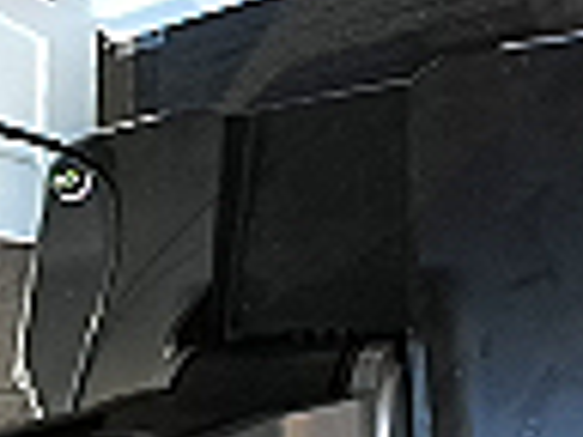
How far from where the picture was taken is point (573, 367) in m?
0.35

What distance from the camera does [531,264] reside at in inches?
14.83

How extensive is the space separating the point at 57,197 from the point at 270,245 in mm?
254

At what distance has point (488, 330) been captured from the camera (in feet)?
1.23

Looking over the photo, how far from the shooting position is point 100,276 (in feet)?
1.80

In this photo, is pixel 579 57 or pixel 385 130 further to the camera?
pixel 385 130

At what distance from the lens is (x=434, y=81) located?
45.4 cm

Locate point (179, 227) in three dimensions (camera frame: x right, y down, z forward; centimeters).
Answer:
(-10.7, 1.0, 52.5)

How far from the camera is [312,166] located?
52.5 centimetres

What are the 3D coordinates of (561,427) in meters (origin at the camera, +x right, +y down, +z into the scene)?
(0.184, 0.143, 0.338)

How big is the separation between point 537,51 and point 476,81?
0.05 metres

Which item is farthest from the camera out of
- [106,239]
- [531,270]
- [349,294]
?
[106,239]

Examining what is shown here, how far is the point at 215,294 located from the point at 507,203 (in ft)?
0.87

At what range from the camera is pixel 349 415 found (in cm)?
28.9

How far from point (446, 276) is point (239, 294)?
0.20m

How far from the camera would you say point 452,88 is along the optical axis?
1.461 feet

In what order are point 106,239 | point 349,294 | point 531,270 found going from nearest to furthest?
1. point 531,270
2. point 349,294
3. point 106,239

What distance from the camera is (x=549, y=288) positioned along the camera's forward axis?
36.7cm

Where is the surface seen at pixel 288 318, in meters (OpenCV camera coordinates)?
(-0.002, 0.091, 0.475)

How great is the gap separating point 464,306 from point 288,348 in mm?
136

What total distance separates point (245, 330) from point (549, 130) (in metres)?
0.31

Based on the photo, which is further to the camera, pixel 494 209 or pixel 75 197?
pixel 75 197

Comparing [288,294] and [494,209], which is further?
[288,294]
